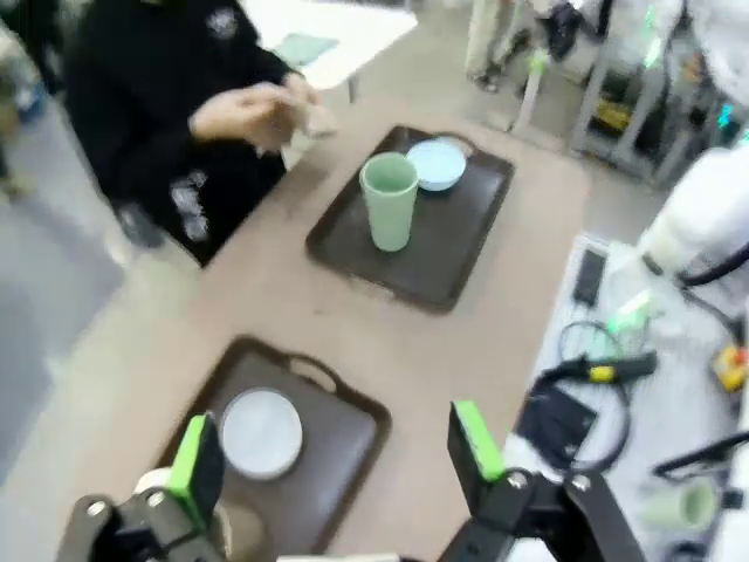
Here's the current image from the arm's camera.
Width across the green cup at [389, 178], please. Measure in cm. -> Somewhere near 8.1 cm.
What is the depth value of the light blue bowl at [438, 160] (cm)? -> The light blue bowl at [438, 160] sits about 80.1 cm away.
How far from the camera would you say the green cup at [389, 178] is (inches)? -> Close to 27.0 in.
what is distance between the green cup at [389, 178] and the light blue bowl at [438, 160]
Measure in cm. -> They're about 17.0 cm apart.
